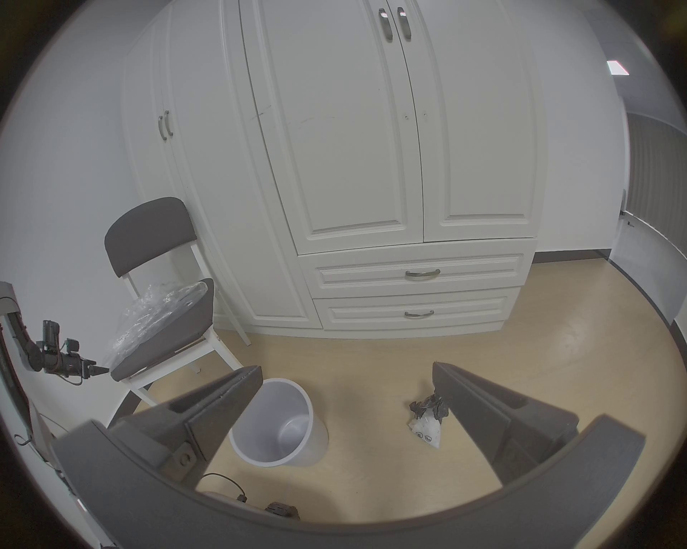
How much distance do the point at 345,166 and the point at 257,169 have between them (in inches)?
10.18

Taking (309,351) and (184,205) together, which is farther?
(309,351)

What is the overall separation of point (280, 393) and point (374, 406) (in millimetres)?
315

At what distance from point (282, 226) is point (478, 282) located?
2.194ft

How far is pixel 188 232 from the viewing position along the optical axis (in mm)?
564

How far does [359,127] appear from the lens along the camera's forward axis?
14.83 inches

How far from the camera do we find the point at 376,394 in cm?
58.5

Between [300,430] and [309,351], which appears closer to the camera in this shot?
[300,430]

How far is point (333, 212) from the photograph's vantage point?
510 mm

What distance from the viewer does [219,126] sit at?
0.397 metres

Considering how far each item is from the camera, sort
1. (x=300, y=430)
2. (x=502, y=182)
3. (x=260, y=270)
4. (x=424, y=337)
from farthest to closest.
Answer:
(x=424, y=337)
(x=260, y=270)
(x=300, y=430)
(x=502, y=182)

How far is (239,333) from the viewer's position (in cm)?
84.5

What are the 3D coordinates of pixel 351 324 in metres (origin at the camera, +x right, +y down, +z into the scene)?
(0.036, 0.200, 0.750)

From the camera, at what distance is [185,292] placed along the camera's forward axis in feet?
1.492

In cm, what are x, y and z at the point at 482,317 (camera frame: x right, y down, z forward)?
(55.3, 16.9, 62.6)

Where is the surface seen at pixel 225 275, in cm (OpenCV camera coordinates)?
(-50.9, 0.0, 72.5)

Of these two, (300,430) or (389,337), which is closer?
(300,430)

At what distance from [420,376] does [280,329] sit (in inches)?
26.11

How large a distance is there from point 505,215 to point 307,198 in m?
0.578

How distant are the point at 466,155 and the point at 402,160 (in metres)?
0.168

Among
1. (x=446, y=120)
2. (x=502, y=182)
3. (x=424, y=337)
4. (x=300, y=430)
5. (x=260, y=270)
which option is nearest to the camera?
(x=446, y=120)

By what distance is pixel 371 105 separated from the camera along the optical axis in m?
0.343

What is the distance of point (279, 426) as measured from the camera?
1.645 ft
